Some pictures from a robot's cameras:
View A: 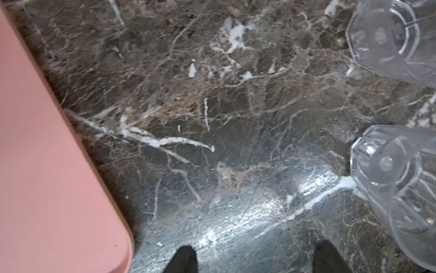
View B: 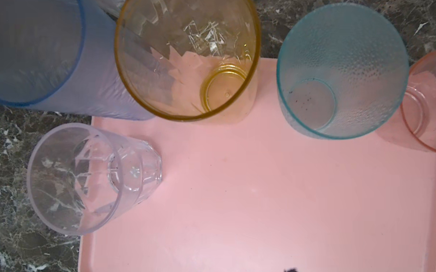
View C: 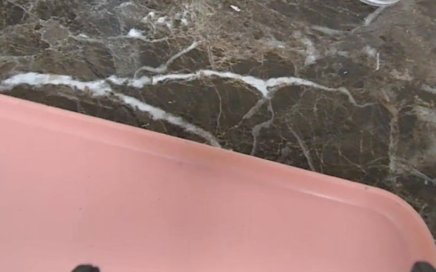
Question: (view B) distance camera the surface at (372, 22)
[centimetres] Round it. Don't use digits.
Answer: Fourteen centimetres.

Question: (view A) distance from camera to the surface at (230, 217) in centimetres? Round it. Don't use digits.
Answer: Twenty-eight centimetres.

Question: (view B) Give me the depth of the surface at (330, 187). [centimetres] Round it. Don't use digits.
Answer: Twenty-four centimetres.

